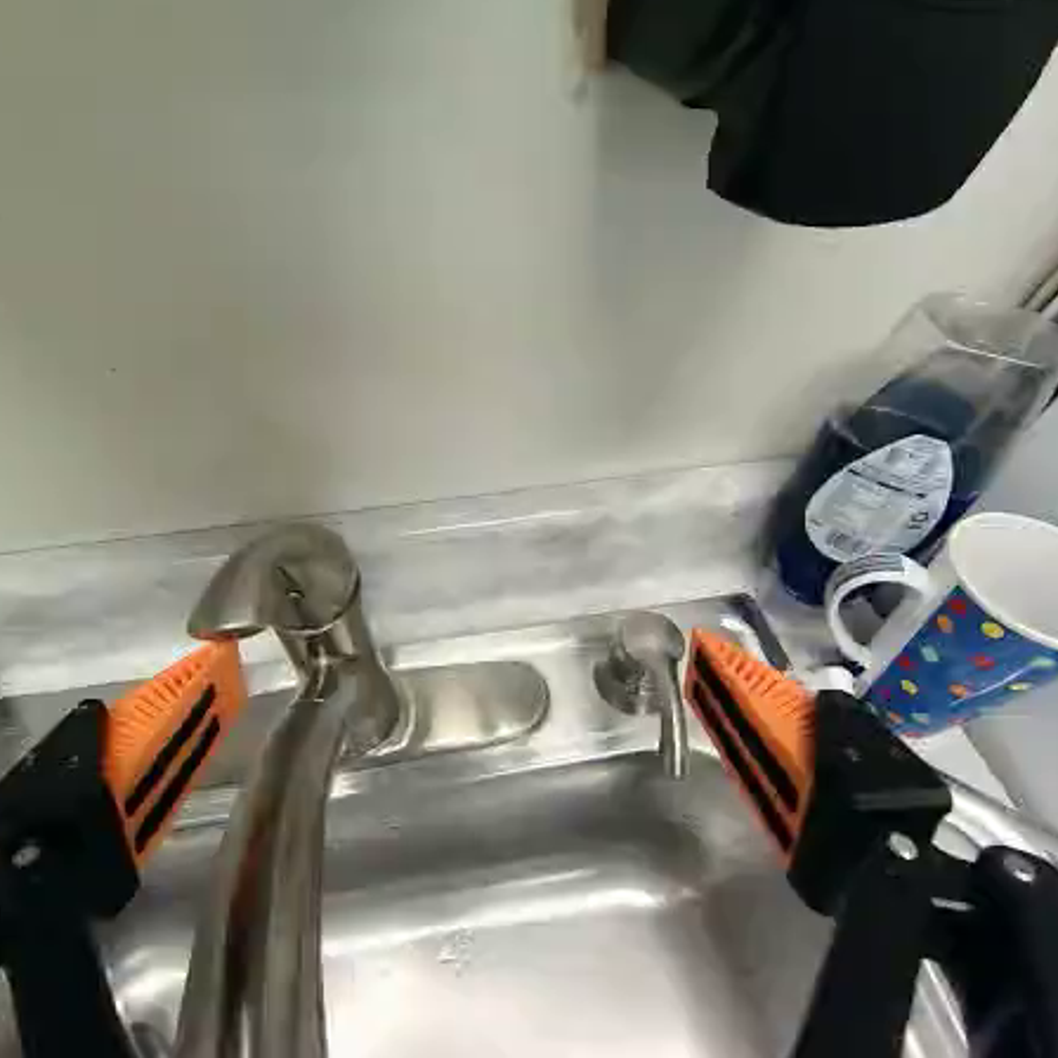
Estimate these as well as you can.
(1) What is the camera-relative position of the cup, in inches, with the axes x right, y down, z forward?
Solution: (11.2, 1.8, 11.2)
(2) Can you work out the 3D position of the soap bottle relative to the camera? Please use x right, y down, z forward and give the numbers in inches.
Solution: (9.6, -1.3, 12.2)
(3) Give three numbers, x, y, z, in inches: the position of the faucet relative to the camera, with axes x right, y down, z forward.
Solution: (-2.9, 1.2, 9.8)
